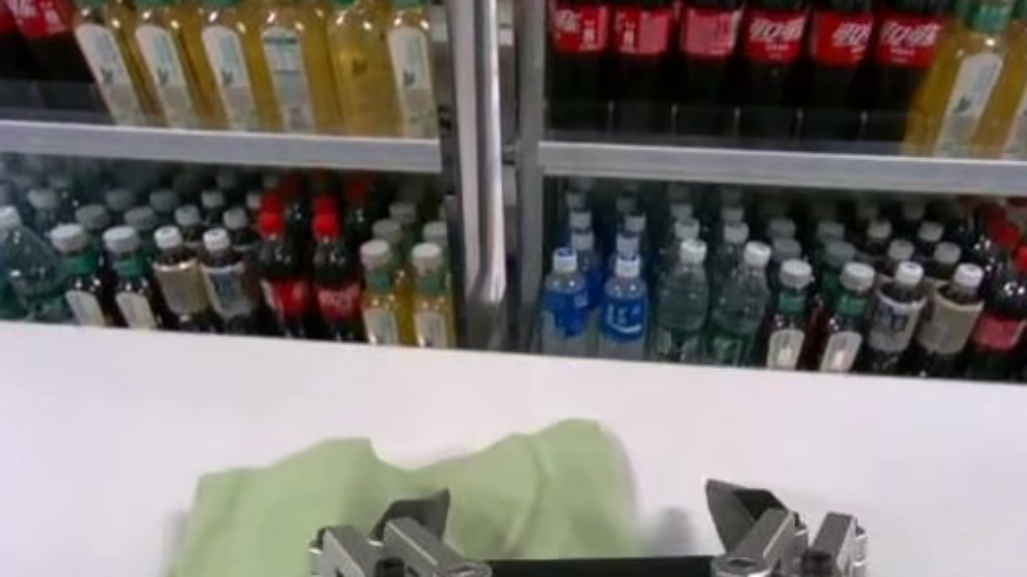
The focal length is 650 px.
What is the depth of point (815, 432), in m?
0.26
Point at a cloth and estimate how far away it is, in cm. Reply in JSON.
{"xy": [540, 489], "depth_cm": 22.7}
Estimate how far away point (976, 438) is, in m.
0.25
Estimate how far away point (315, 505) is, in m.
0.22
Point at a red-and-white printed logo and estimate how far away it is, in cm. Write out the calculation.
Pixel: (906, 32)
Endpoints: (877, 38), (938, 44)
Apparent size = sqrt((938 - 877)^2 + (44 - 38)^2) = 61 px
Physical size: about 6.5 cm
Distance = focal length * physical size / apparent size = 650 * 6.5 / 61 = 69.3 cm
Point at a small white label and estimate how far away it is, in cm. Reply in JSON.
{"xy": [280, 42], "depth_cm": 73.1}
